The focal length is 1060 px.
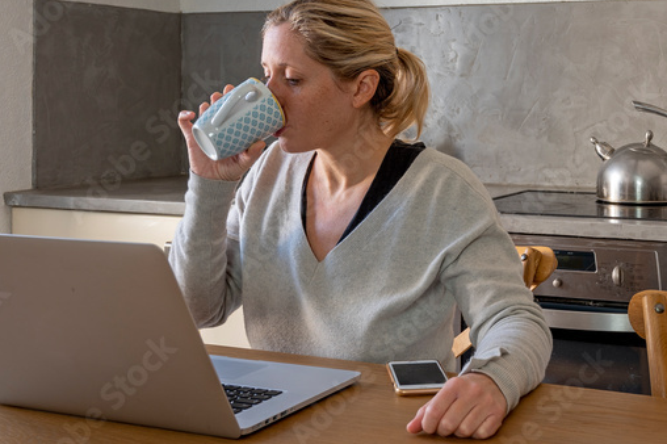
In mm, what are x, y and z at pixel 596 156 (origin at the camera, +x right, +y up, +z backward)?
(688, 170, -2712)

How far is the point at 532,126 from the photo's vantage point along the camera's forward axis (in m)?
2.80

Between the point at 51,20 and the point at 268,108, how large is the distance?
1816 mm

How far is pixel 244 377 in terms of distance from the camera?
1.16 meters

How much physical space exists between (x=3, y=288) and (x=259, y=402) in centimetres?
26

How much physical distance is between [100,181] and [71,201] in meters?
0.40

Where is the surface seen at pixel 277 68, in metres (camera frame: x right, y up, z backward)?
(-0.07, 0.21, -1.43)

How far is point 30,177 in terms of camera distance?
2.85m

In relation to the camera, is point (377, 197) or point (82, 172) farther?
point (82, 172)

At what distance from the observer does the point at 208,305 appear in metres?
1.48

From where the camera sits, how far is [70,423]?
3.40 ft

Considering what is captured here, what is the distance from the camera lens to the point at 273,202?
58.9 inches

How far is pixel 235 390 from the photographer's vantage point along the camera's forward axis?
3.60 feet

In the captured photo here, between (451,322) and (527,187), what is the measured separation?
143 cm

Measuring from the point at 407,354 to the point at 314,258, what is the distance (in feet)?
0.58

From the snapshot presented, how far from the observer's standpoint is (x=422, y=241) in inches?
53.9

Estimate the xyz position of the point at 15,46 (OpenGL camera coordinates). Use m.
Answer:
(-0.80, 0.45, -2.76)

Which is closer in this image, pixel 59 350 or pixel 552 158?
pixel 59 350

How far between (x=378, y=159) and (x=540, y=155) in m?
1.42

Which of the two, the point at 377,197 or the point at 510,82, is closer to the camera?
the point at 377,197

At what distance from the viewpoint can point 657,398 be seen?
104 cm

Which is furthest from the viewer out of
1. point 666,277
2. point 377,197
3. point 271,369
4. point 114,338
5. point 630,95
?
point 630,95

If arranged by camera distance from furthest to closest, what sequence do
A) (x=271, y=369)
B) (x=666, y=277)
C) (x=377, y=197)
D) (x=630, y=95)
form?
(x=630, y=95), (x=666, y=277), (x=377, y=197), (x=271, y=369)
